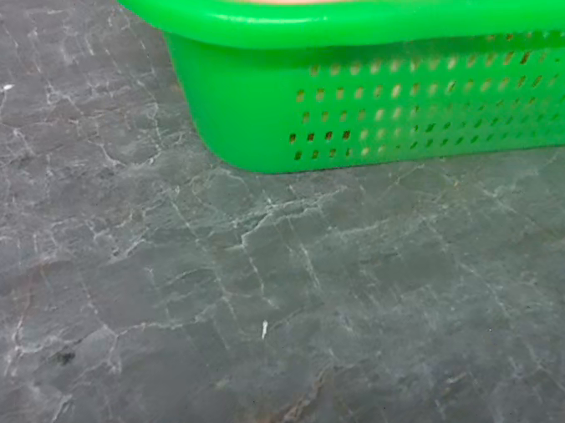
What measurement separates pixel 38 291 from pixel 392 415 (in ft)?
0.43

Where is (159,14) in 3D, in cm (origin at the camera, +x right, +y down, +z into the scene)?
(-3.5, -5.4, 16.0)

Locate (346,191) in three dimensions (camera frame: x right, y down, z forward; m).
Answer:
(0.029, -0.009, 0.250)

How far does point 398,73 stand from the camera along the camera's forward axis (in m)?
0.20

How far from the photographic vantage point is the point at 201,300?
21.2 cm

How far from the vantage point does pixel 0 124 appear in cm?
26.1

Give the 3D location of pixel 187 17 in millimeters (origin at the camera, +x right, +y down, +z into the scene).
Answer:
(-27, -52, 157)

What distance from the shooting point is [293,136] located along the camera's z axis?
0.733 feet

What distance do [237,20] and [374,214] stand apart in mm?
115

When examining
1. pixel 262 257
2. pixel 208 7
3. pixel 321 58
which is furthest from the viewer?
pixel 262 257

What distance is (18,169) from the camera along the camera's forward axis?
0.24 metres

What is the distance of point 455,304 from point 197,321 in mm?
98

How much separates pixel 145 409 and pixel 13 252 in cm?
8.1

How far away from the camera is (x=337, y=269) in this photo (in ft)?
0.73

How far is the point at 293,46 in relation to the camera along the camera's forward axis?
159 millimetres

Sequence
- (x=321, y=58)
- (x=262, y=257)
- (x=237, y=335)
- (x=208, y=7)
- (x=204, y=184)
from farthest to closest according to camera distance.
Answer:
(x=204, y=184), (x=262, y=257), (x=237, y=335), (x=321, y=58), (x=208, y=7)

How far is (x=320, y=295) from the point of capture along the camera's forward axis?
0.22 metres

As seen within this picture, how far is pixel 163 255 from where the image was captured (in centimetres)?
22.3

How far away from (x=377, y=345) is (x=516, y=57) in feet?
0.36

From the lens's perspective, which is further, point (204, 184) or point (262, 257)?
point (204, 184)

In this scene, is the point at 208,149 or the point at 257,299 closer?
the point at 257,299

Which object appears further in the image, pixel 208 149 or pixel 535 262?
pixel 208 149

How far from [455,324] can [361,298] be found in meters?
0.04
